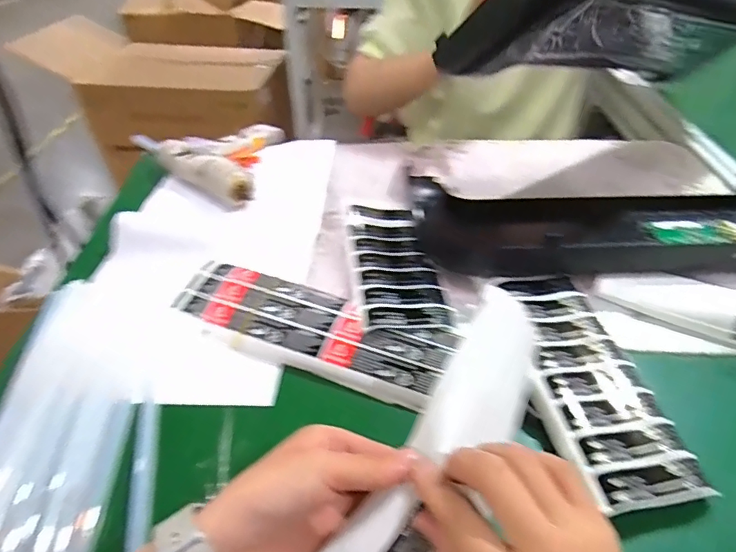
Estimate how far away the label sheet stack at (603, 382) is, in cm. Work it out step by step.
Opposite edges: (505, 279), (662, 507)
Physical size ≈ 22.8 cm
Size in pixels = sqrt((662 - 505)^2 + (507 - 279)^2) = 277 px
Focal length ≈ 510 px
Distance = focal length * physical size / size in pixels = 510 * 22.8 / 277 = 42.0 cm
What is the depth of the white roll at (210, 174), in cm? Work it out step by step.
Opposite edges: (162, 147), (251, 199)
Physical size ≈ 13.5 cm
Size in pixels = sqrt((251 - 162)^2 + (199 - 147)^2) = 103 px
Distance = focal length * physical size / size in pixels = 510 * 13.5 / 103 = 66.8 cm
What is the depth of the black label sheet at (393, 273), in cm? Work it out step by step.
Opposite edges: (375, 207), (418, 337)
Physical size ≈ 13.9 cm
Size in pixels = sqrt((418 - 375)^2 + (337 - 207)^2) = 137 px
Distance = focal length * physical size / size in pixels = 510 * 13.9 / 137 = 51.7 cm
